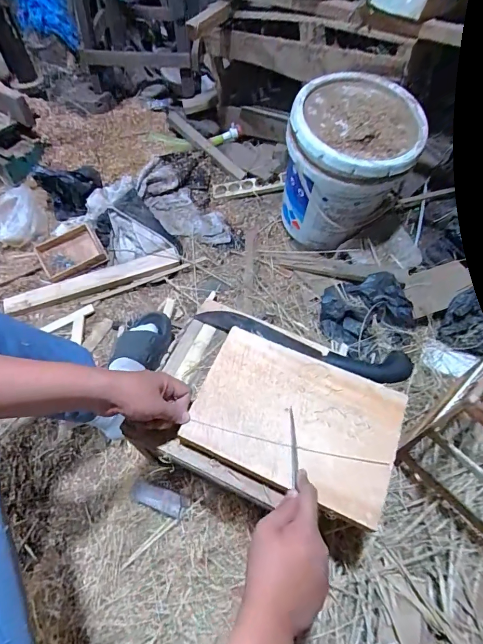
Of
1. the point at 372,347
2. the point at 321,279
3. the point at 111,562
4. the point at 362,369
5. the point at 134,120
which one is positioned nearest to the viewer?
the point at 362,369

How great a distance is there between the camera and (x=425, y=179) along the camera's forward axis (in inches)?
45.33

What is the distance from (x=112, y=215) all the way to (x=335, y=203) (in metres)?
0.588

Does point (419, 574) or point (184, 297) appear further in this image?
point (184, 297)

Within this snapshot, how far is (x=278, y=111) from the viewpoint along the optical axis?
4.058 ft

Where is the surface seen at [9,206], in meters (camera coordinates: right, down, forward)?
(-0.643, -0.320, 1.017)

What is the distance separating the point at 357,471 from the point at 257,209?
0.897 metres

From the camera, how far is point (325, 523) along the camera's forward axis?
649mm

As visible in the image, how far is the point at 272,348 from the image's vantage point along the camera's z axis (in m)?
0.578

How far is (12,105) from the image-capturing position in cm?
106.0

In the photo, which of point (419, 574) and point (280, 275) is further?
point (280, 275)

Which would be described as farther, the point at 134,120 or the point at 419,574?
the point at 134,120

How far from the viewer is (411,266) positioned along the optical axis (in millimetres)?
987

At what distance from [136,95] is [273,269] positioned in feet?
3.271

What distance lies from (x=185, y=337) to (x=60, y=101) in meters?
1.165

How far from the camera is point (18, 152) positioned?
109.2 cm

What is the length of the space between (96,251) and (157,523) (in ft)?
2.266

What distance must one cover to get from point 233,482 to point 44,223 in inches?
34.69

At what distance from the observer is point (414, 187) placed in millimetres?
1165

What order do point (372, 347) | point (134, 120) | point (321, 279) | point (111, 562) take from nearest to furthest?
point (111, 562), point (372, 347), point (321, 279), point (134, 120)

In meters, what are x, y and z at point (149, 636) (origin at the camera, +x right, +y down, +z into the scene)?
(-0.149, 0.512, 0.597)

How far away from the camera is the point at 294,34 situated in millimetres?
985

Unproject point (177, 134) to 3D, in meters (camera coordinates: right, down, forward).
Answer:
(-0.221, -0.651, 1.271)
